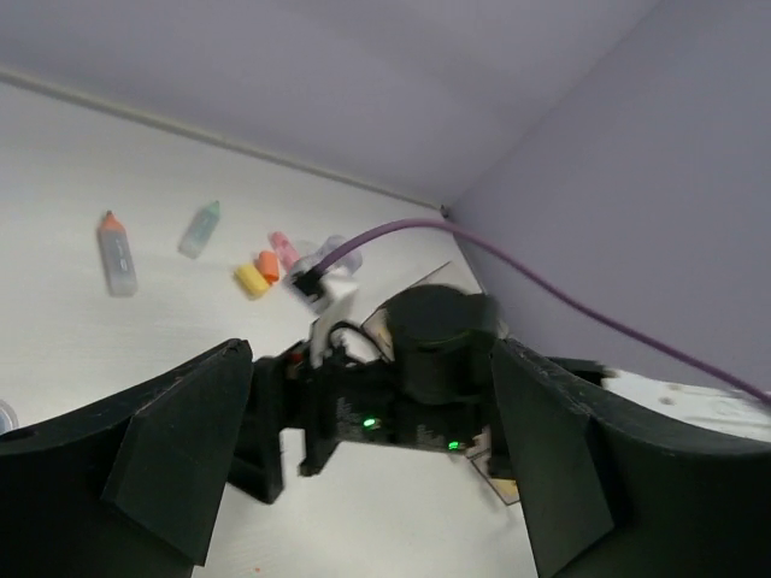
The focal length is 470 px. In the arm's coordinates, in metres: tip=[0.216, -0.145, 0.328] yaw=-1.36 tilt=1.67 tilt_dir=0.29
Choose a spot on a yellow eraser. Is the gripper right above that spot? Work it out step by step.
Yellow eraser: at (247, 273)
Going straight down, the gripper lands: below the picture
Gap right in the picture ≈ 0.016 m
Gap up in the picture ≈ 0.324 m
Picture right, in the arm's axes = (cos(yaw), sin(yaw)) = (cos(-1.36), sin(-1.36)) = (0.209, -0.978)
Picture up, in the arm's axes = (-sin(yaw), cos(yaw)) = (0.978, 0.209)
Move = gap right × picture right + gap up × picture up = 0.016 × (0.209, -0.978) + 0.324 × (0.978, 0.209) = (0.320, 0.052) m
Target = tip + move = (0.216, -0.145) + (0.320, 0.052) = (0.536, -0.093) m
Length of the move = √(0.320² + 0.052²) = 0.324 m
Lined up (within 0.02 m)? 0.324 ≥ 0.02, so no
